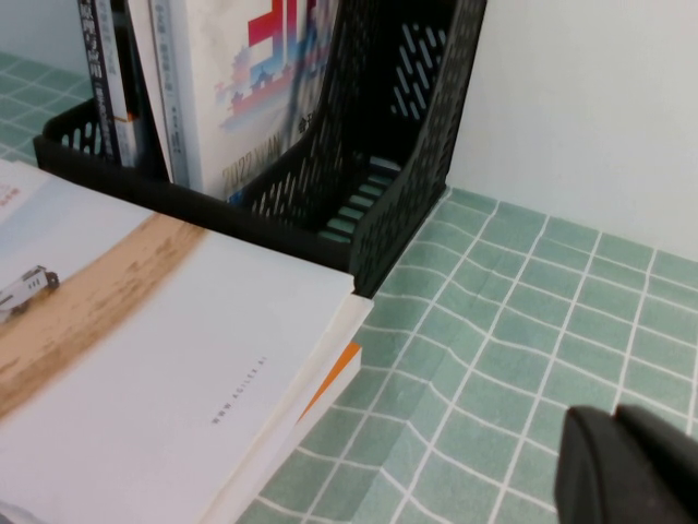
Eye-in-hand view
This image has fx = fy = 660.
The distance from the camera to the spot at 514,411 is 43 centimeters.
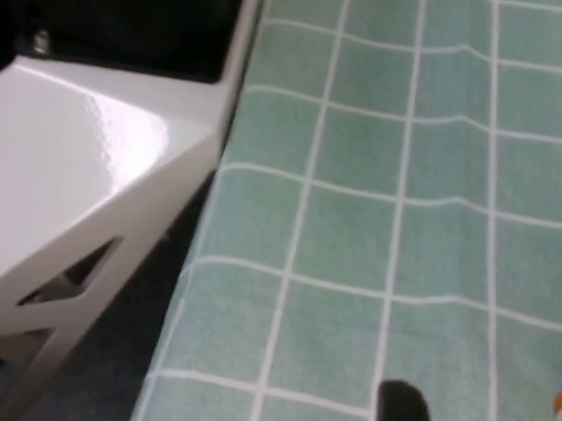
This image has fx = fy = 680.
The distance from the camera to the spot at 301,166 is 29 centimeters.
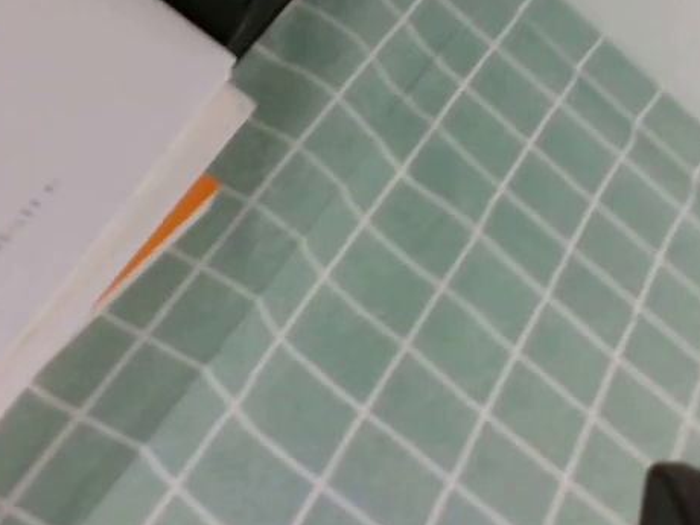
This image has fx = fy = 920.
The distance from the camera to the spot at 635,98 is 55 centimeters.
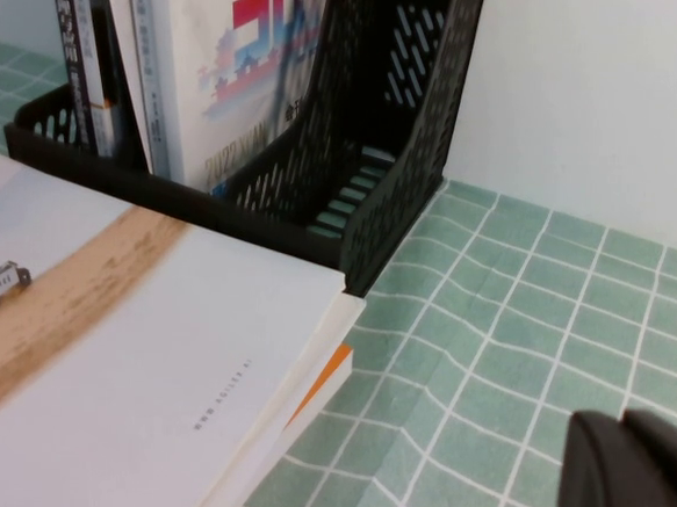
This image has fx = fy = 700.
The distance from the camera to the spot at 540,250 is 57 centimeters.
